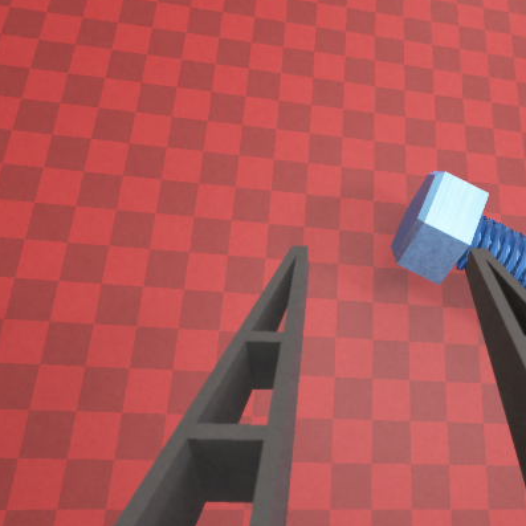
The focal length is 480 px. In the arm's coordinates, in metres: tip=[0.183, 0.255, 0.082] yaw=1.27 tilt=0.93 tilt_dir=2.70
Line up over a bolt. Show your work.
Bolt: at (524, 257)
Going straight down, the gripper lands at: (340, 305)
Offset right in the picture: about 0.052 m
Offset up in the picture: about 0.013 m
Picture right, in the arm's axes = (cos(yaw), sin(yaw)) = (cos(1.27), sin(1.27)) = (0.296, 0.955)
Picture up, in the arm's axes = (-sin(yaw), cos(yaw)) = (-0.955, 0.296)
Move = offset right * picture right + offset up * picture up = 0.052 * (0.296, 0.955) + 0.013 * (-0.955, 0.296) = (0.003, 0.054) m
Target = tip + move = (0.183, 0.255) + (0.003, 0.054) = (0.186, 0.309) m
Distance to move = sqrt(0.003^2 + 0.054^2) = 0.054 m
Lined up before the move (within 0.02 m)? 0.054 >= 0.02, so no
